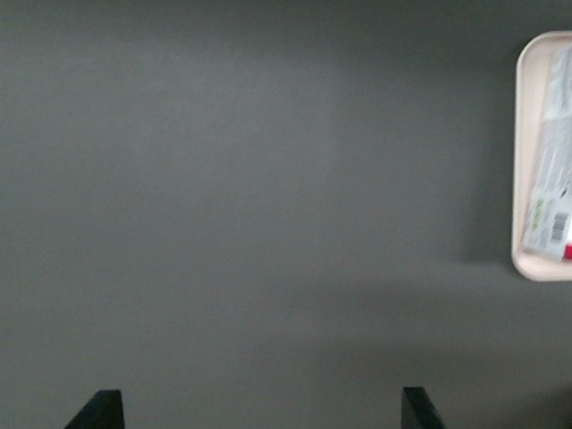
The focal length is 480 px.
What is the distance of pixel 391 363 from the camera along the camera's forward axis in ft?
1.779

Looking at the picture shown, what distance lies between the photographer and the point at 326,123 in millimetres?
529

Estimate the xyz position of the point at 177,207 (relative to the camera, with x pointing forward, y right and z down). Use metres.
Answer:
(0.541, -0.122, -0.008)

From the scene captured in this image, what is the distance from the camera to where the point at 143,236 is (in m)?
0.545

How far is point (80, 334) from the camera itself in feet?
1.831

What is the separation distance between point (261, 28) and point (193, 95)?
103 millimetres

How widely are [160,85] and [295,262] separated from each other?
0.808 feet

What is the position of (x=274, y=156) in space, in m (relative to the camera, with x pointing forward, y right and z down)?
(0.533, -0.012, -0.063)

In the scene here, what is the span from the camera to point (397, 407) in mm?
545

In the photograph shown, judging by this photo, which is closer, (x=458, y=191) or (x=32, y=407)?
(x=458, y=191)

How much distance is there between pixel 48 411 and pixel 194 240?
28.1cm

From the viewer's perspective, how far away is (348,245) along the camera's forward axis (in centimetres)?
53.6

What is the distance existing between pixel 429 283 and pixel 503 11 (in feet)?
0.995

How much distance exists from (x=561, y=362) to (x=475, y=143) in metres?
0.272

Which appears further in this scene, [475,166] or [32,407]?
[32,407]

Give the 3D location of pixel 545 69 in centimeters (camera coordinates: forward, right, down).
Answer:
(51.3, 27.8, -15.5)

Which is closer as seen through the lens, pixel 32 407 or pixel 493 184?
pixel 493 184

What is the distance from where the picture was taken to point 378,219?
533 mm

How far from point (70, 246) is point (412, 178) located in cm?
39.6

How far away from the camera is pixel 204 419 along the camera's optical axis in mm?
558

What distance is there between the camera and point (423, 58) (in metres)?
0.521
